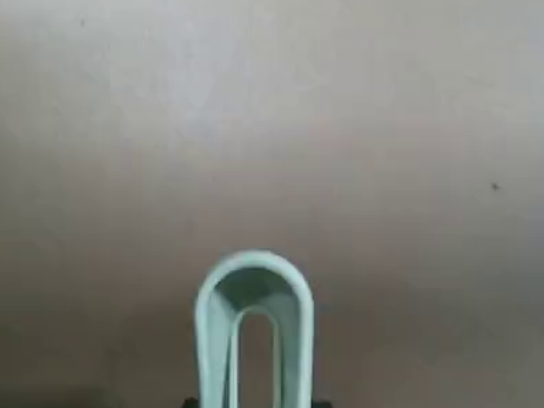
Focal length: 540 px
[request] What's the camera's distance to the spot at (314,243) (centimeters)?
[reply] 27.3 centimetres.
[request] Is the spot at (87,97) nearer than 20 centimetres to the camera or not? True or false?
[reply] False.
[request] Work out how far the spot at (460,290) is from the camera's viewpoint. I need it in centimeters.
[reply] 26.7 centimetres.
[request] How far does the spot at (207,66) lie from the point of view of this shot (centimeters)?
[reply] 28.8 centimetres.
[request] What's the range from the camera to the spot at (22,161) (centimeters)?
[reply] 28.4 centimetres.
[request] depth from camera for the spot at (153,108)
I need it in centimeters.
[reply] 28.6 centimetres.
